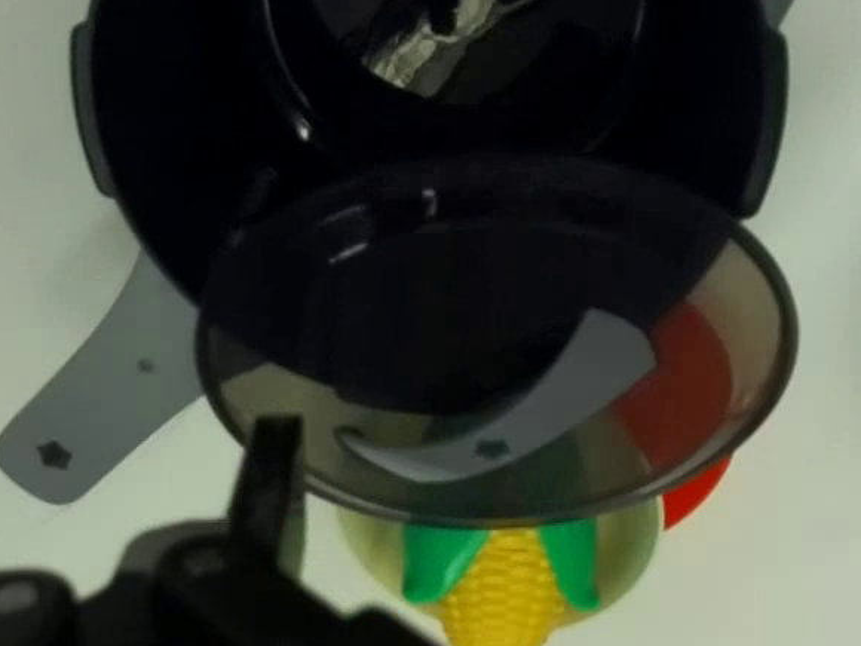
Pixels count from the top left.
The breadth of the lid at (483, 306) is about 106 mm.
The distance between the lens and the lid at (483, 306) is 186 mm.
